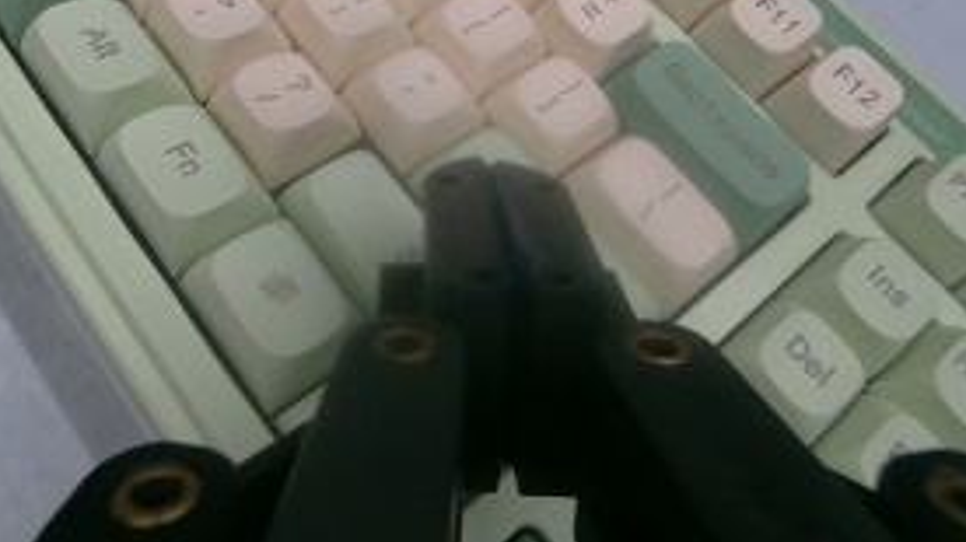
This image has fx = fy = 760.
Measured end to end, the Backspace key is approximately 35 millimetres.
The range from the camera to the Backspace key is 125 millimetres.
